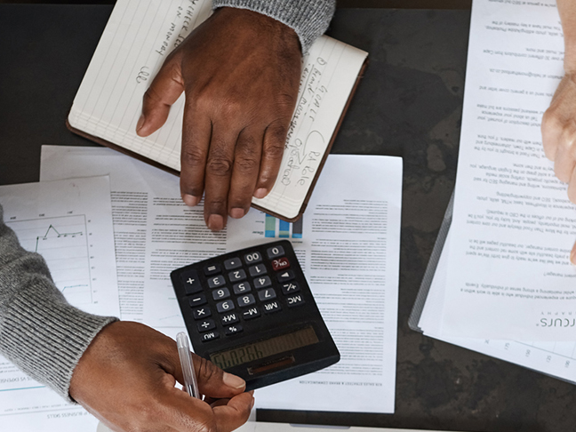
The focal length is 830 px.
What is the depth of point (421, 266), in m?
0.679
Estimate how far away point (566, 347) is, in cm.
67.0
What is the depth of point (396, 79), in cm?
69.2
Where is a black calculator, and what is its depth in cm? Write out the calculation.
Location: (254, 315)
Edges: (180, 268), (332, 364)
Size in pixels = √((332 - 180)² + (364 - 268)²) = 180 px
True size ≈ 14.1 cm
Distance = focal length × true size / size in pixels = 830 × 14.1 / 180 = 65.0 cm
